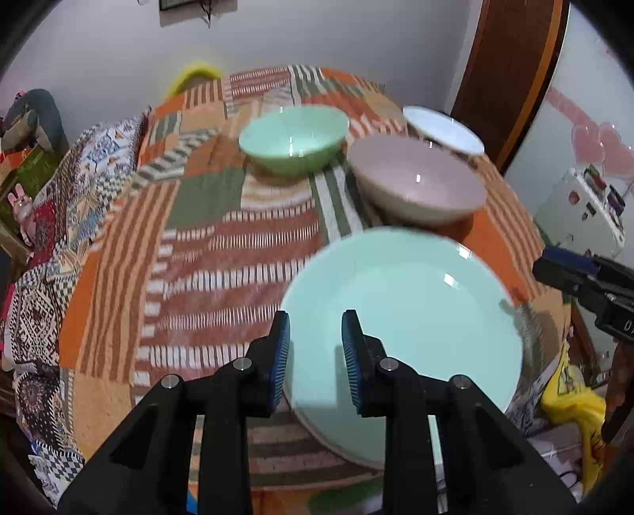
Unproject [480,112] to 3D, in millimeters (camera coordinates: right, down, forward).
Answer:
(1402, -1243, 1484)

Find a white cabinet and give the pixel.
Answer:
(583, 210)

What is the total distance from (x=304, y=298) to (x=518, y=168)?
148.9 centimetres

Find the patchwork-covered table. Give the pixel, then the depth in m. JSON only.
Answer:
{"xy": [221, 269], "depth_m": 0.217}

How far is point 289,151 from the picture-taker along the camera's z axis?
12.94 inches

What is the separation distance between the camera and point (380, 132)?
1.146 feet

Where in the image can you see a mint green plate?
[408, 317]

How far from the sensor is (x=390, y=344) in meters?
0.159

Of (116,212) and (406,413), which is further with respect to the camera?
(116,212)

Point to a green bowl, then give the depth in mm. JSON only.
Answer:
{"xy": [293, 139], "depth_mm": 331}

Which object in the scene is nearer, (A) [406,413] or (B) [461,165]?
(A) [406,413]

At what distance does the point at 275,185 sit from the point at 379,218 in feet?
0.439

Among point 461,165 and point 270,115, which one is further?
point 270,115

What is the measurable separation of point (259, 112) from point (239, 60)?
3.224ft

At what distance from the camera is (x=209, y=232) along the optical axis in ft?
0.829

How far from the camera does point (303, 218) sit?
0.820 ft

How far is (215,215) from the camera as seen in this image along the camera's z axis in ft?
0.873

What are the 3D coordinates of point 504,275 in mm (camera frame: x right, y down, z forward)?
(199, 21, 204)

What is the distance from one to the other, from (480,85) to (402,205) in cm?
223.4

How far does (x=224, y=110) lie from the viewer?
0.526 m

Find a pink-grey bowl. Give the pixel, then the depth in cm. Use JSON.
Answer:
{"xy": [416, 186], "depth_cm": 27.7}

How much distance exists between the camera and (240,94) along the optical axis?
54.4cm

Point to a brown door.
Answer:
(511, 79)
